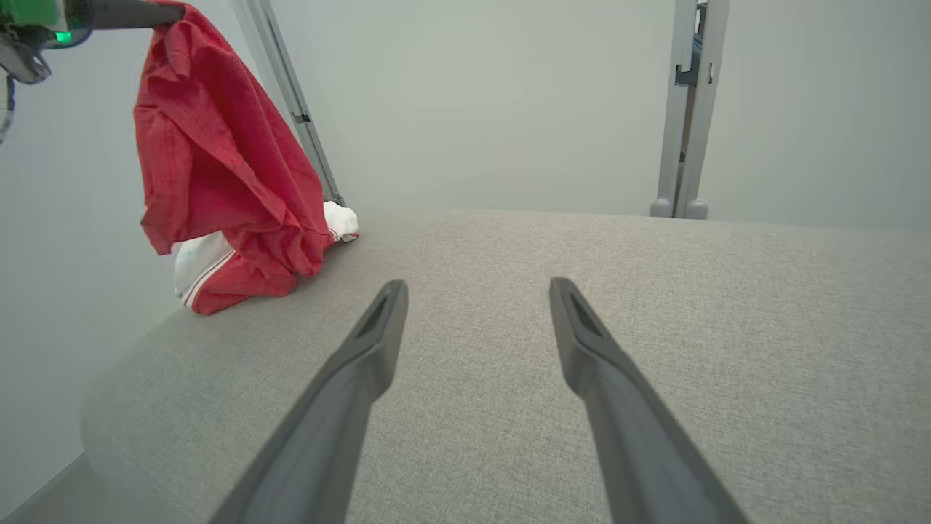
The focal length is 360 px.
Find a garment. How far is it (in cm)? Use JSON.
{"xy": [217, 169], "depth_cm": 32.3}
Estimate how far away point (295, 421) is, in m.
0.06
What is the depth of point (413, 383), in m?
0.29
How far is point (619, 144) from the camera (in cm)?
76.6
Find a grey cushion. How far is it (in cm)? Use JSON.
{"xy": [508, 306], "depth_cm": 34.7}
